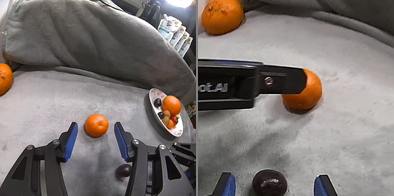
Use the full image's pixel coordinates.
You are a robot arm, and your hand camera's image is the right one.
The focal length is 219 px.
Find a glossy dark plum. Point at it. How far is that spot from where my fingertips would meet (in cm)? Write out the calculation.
Where the fingertips would meet: pixel (274, 184), depth ≈ 12.9 cm
Glossy dark plum: pixel (269, 185), depth ≈ 13.8 cm
Forward = object depth - fingertip depth = 13.8 - 12.9 = 0.9 cm
Right of the fingertips ≈ -0.3 cm
Down from the fingertips ≈ 0.4 cm
Straight-line distance = √(forward² + right² + down²) = √(0.9² + (-0.3)² + 0.4²) = 1.0 cm
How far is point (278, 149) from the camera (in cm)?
17.3
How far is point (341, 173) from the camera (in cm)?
14.7
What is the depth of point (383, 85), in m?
0.19
